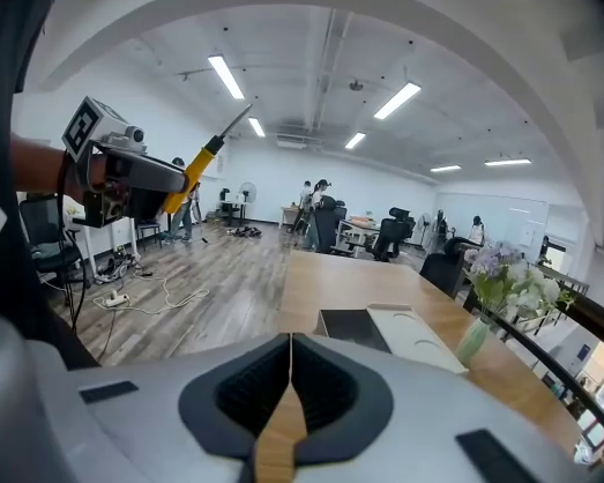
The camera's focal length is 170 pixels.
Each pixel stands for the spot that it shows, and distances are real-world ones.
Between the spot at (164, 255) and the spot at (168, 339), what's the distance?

About 1.83 meters.

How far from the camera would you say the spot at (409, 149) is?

Depth: 4.68 meters.

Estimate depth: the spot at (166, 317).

Roughly 1.18 meters.

